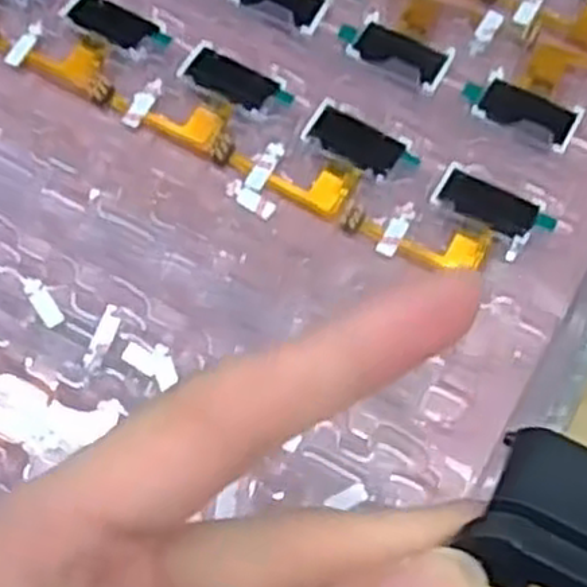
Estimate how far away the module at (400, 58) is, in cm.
30.5
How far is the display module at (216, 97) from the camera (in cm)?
30.1
